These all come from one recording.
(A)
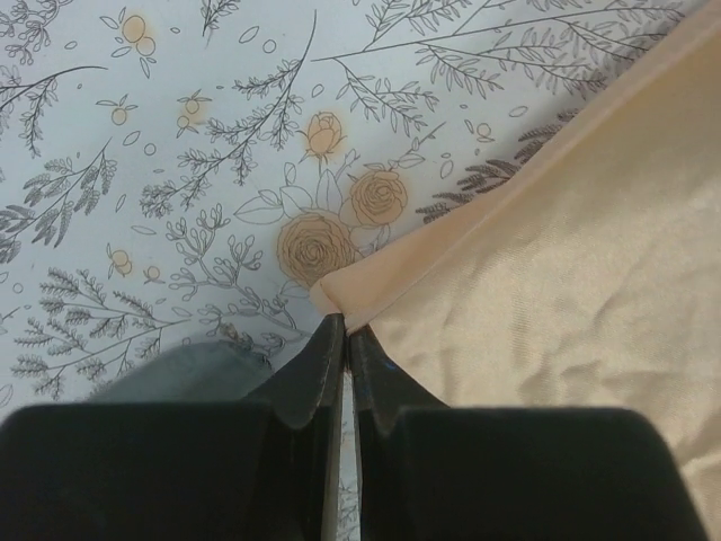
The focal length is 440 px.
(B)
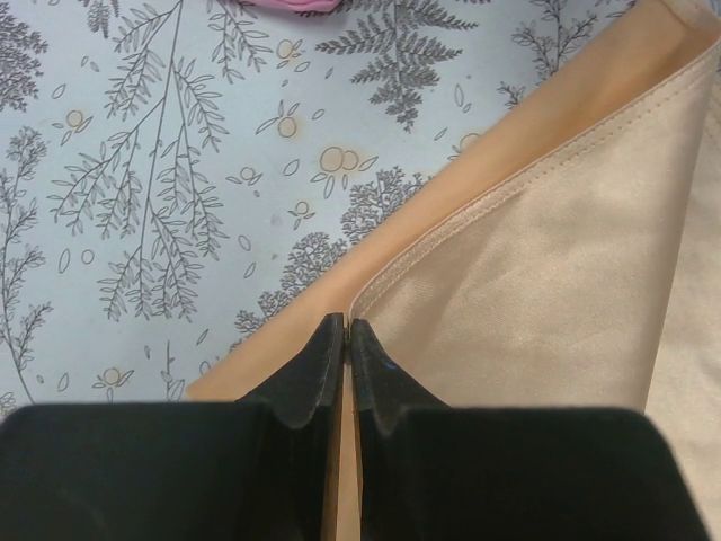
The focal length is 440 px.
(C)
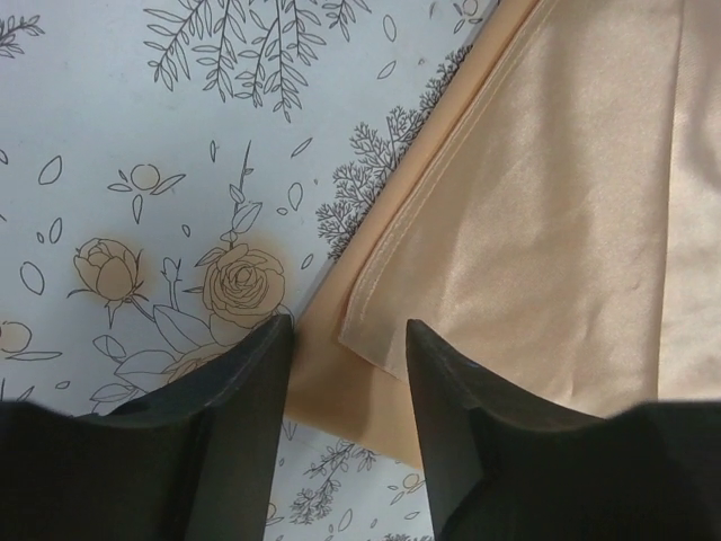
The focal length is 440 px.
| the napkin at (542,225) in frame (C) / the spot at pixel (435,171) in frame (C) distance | 0.055 m |
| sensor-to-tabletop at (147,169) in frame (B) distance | 0.195 m |
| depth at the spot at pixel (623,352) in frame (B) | 0.170 m |
